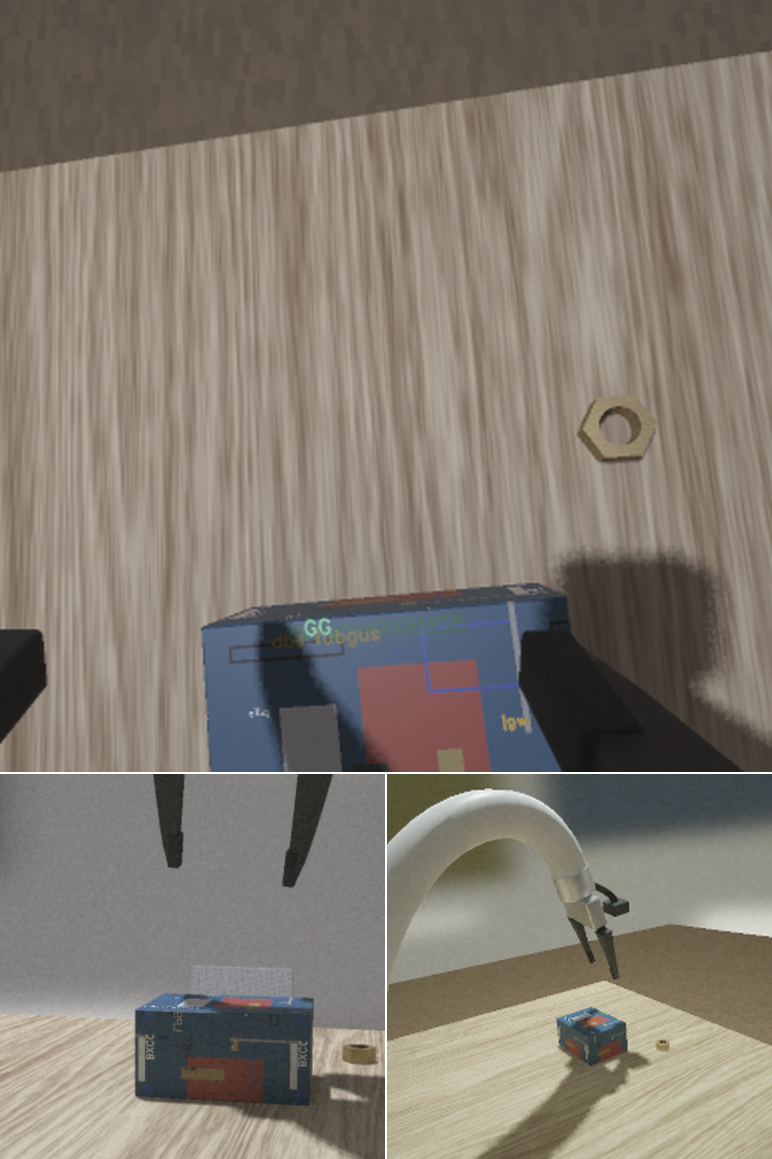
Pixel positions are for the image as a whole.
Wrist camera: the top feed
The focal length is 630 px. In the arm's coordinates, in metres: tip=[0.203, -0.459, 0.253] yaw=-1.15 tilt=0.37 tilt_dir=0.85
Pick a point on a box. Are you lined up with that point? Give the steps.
Box: pixel (393, 764)
Going straight down, the gripper lands at: (372, 587)
Error right in the picture ≈ 0.013 m
Error up in the picture ≈ -0.052 m
Picture right, in the arm's axes = (cos(yaw), sin(yaw)) = (cos(-1.15), sin(-1.15)) = (0.408, -0.913)
Picture up, in the arm's axes = (-sin(yaw), cos(yaw)) = (0.913, 0.408)
Move = error right * picture right + error up * picture up = 0.013 * (0.408, -0.913) + (-0.052) * (0.913, 0.408) = (-0.042, -0.033) m
New position = tip + move = (0.203, -0.459) + (-0.042, -0.033) = (0.161, -0.492) m
Distance to move = sqrt((-0.042)^2 + (-0.033)^2) = 0.053 m
Lined up (within 0.02 m)? 0.053 >= 0.02, so no
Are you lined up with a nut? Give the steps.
Nut: pixel (630, 415)
Going straight down, the gripper lands at: (372, 587)
Error right in the picture ≈ 0.111 m
Error up in the picture ≈ 0.074 m
Picture right, in the arm's axes = (cos(yaw), sin(yaw)) = (cos(-1.15), sin(-1.15)) = (0.408, -0.913)
Picture up, in the arm's axes = (-sin(yaw), cos(yaw)) = (0.913, 0.408)
Move = error right * picture right + error up * picture up = 0.111 * (0.408, -0.913) + 0.074 * (0.913, 0.408) = (0.113, -0.071) m
New position = tip + move = (0.203, -0.459) + (0.113, -0.071) = (0.316, -0.530) m
Distance to move = sqrt(0.113^2 + (-0.071)^2) = 0.133 m
Lined up (within 0.02 m)? 0.133 >= 0.02, so no
